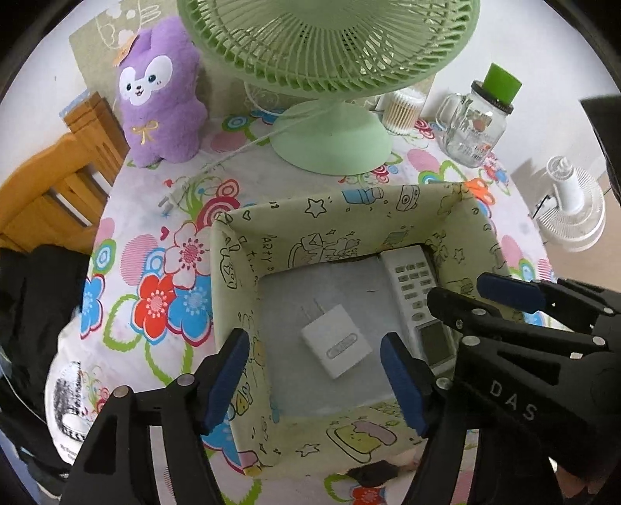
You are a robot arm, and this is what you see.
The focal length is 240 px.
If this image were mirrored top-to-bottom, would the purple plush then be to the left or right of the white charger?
Left
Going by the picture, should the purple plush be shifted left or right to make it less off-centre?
Right
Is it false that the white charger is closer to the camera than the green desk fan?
No
